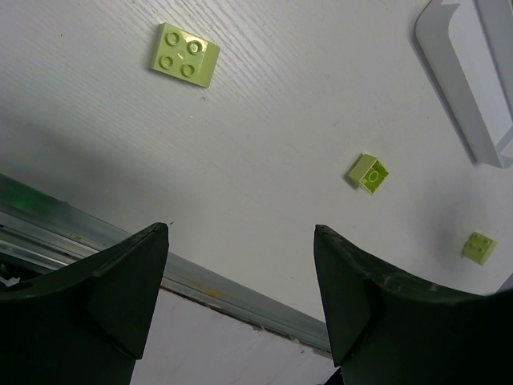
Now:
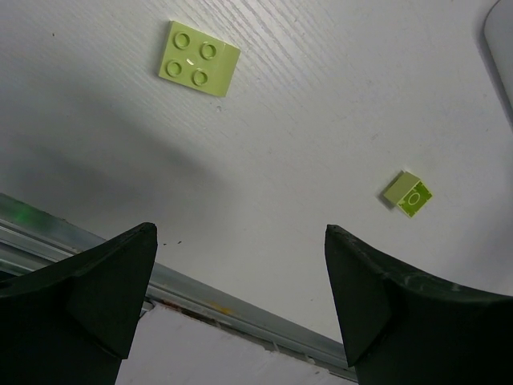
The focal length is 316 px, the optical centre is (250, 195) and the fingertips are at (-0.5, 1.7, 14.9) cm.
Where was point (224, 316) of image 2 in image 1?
[214, 299]
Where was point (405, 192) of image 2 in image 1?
[365, 170]
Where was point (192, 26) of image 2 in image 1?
[180, 27]
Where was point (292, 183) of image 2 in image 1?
[269, 166]
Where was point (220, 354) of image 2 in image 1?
[212, 335]
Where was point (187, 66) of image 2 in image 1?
[178, 59]
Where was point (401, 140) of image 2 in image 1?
[359, 126]
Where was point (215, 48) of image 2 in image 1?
[200, 44]
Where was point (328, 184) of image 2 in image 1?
[300, 167]
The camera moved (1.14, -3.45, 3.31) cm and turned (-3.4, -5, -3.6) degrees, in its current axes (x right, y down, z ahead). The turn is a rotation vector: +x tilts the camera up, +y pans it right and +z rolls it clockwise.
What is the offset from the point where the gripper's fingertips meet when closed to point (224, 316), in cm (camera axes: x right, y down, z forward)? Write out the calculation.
In image 1: (214, 299)
Lens distortion: small
With the camera's turn undone = (214, 299) rotated by (3.4, 5, 3.6) degrees = (236, 276)
Parallax in y = 276 - 316 = -40 px
Pixels from centre = 276 - 195 = 81 px
Depth = (focal length · move down - pixels from centre · move ahead) / parallax = (316 · (-3.45) - 81 · 3.31) / (-40) = (-1090.2 - 268.11) / (-40) = -1358.31 / (-40) = 34.0 cm
Right of the camera = (x - centre x) · depth / focal length = (224 - 250) · 34.0 / 316 = -2.8 cm
Down from the camera = (y - centre y) · depth / focal length = (316 - 195) · 34.0 / 316 = 13.0 cm
From the fingertips = (right, down, depth) - fingertips = (-2.8, 13.0, 34.0) - (-0.5, 1.7, 14.9) = (-2.3, 11.3, 19.1) cm
Between the fingers? no
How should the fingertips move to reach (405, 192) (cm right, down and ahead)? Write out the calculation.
In image 1: (365, 170)
Lens distortion: small
With the camera's turn undone = (365, 170) rotated by (3.4, 5, 3.6) degrees = (400, 158)
Parallax in y = 158 - 192 = -34 px
Pixels from centre = 158 - 195 = -37 px
Depth = (focal length · move down - pixels from centre · move ahead) / parallax = (316 · (-3.45) - (-37) · 3.31) / (-34) = (-1090.2 - (-122.47)) / (-34) = -967.73 / (-34) = 28.5 cm
Right of the camera = (x - centre x) · depth / focal length = (405 - 250) · 28.5 / 316 = 14.0 cm
Down from the camera = (y - centre y) · depth / focal length = (192 - 195) · 28.5 / 316 = -0.3 cm
From the fingertips = (right, down, depth) - fingertips = (14.0, -0.3, 28.5) - (-0.5, 1.7, 14.9) = (14.5, -2.0, 13.6) cm
Between the fingers? no
